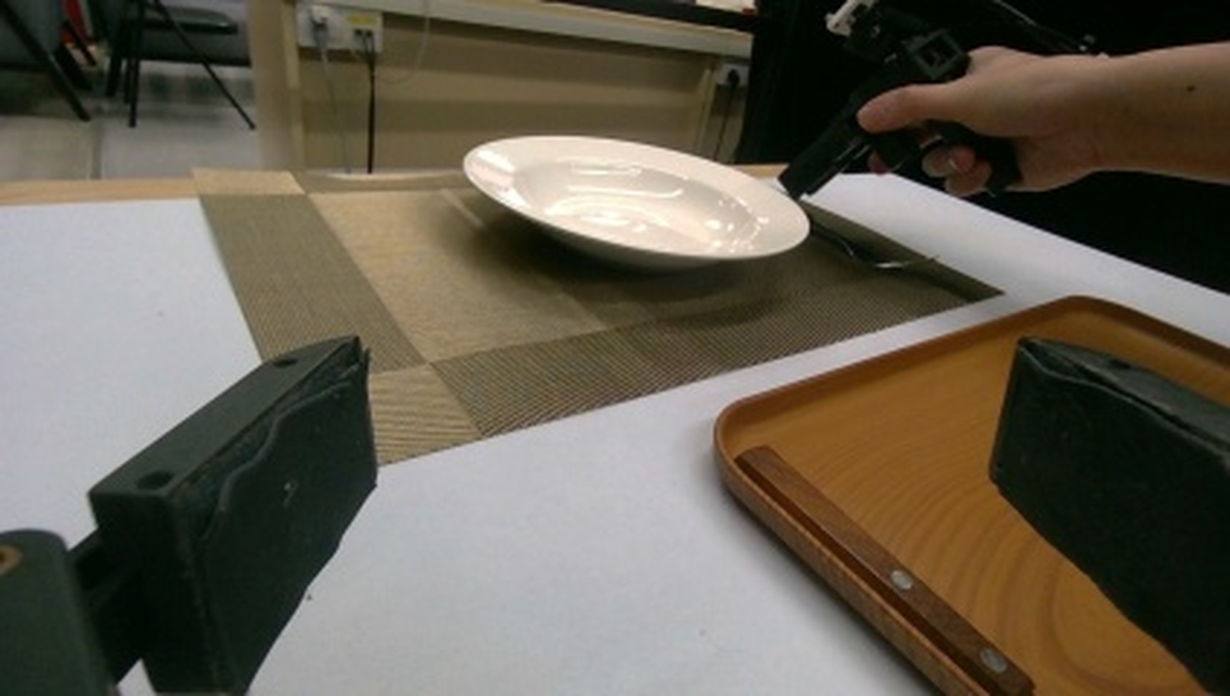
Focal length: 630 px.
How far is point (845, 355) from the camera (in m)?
0.32
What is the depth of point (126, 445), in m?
0.19
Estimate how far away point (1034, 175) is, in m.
0.38
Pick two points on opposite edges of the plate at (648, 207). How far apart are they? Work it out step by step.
True size ~ 19.9 cm
Opposite edges: (466, 167), (800, 241)
Size in pixels = sqrt((800 - 466)**2 + (241 - 167)**2) = 342 px
